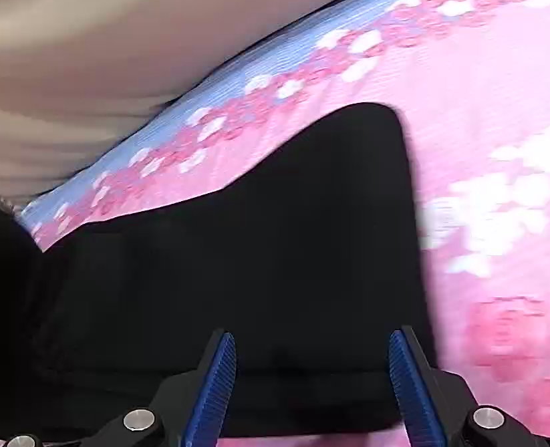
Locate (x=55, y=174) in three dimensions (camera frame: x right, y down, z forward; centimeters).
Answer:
(-40.3, -9.2, 67.8)

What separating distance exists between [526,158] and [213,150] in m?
0.302

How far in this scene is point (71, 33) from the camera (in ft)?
1.379

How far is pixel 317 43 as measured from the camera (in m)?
0.450

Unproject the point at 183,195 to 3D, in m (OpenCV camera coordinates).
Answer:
(-0.087, -0.027, 0.384)

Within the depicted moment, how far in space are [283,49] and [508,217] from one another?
1.295 ft

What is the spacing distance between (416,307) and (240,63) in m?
0.446

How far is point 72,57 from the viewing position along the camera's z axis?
45.3cm

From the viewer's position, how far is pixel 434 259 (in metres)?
0.184

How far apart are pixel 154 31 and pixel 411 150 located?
1.169 feet

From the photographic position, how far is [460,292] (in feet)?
0.537

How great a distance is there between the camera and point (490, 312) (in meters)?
0.148

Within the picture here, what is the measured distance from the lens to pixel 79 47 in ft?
1.446

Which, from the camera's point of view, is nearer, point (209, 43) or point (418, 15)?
point (418, 15)

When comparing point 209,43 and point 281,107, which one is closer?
point 281,107

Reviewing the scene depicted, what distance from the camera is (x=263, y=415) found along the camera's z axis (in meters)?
0.172

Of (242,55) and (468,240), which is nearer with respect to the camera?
(468,240)

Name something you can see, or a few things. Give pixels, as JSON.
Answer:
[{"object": "black pants", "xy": [243, 256]}]
